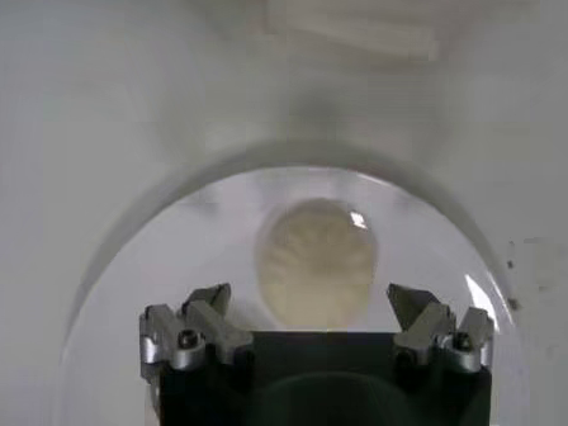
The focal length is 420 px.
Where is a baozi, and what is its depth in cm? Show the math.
Location: (318, 264)
Edges: (256, 263), (375, 263)
Size in the image = 375 - 256 = 119 px
Real size ≈ 8.3 cm
Depth = focal length × real size / size in the image = 420 × 8.3 / 119 = 29.3 cm
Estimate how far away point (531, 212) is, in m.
0.315
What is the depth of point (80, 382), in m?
0.264
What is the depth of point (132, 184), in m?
0.286
